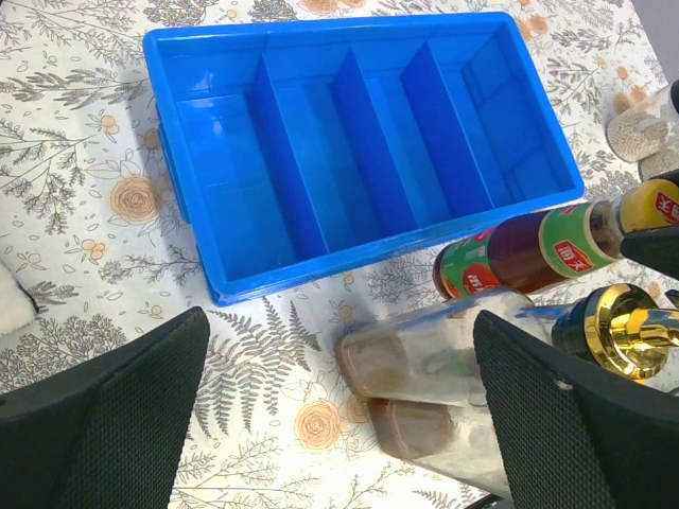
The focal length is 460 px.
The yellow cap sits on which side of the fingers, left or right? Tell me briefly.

Right, I think.

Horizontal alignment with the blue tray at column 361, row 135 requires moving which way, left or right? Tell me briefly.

The blue tray? right.

